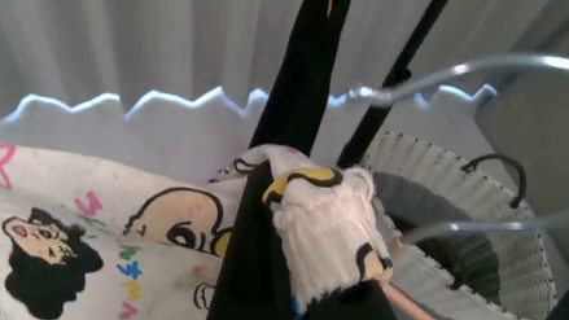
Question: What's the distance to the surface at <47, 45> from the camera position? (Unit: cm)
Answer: 118.3cm.

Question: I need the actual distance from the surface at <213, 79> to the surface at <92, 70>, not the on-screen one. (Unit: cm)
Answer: 39.2cm.

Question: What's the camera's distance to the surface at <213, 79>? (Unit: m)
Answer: 1.452m.

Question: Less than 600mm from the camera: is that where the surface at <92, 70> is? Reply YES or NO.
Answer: NO.

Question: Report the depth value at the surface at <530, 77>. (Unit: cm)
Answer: 162.1cm.

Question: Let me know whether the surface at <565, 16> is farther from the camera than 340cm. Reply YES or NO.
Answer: NO.

